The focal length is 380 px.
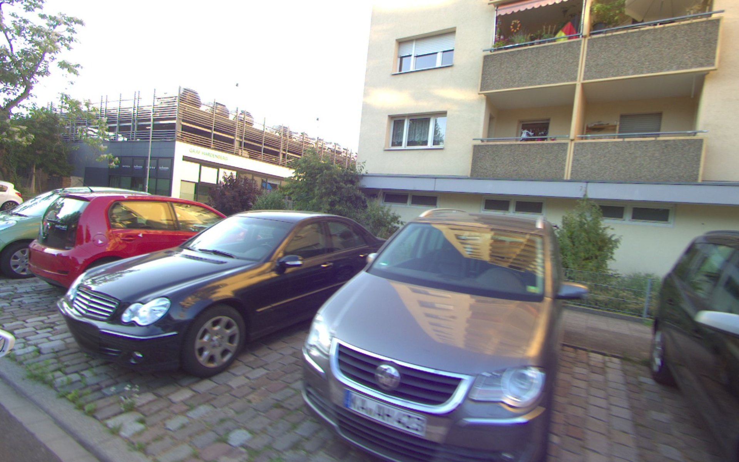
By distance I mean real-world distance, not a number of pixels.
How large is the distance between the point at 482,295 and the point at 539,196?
8942 mm

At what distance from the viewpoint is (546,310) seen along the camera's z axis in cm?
265

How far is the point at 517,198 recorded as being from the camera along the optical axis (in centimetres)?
1191

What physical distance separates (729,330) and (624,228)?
936cm

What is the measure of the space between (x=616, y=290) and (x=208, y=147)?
101 feet

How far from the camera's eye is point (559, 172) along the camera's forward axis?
1083 centimetres

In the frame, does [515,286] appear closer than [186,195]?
Yes

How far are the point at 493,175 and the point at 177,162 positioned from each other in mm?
25706

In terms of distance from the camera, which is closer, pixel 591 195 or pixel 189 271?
pixel 189 271

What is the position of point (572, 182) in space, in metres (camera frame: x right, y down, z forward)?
(5.48, -1.55, 10.35)

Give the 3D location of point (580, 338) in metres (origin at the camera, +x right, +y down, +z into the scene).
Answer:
(2.92, 1.31, 5.29)

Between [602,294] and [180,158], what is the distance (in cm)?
2989

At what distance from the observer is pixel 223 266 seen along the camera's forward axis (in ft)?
12.4

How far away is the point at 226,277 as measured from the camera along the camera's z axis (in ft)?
11.9

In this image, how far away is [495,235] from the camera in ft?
11.3

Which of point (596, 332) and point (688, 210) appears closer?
point (596, 332)

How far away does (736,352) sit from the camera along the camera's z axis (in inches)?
91.4

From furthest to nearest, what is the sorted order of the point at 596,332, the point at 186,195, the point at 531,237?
the point at 186,195 → the point at 596,332 → the point at 531,237

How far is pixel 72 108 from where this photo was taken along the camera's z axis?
2418 centimetres

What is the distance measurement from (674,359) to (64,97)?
101ft

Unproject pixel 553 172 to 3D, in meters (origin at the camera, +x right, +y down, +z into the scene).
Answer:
(5.25, -1.91, 10.94)

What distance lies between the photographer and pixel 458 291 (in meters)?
2.87

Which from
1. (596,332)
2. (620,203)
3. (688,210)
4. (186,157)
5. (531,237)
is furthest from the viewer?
(186,157)
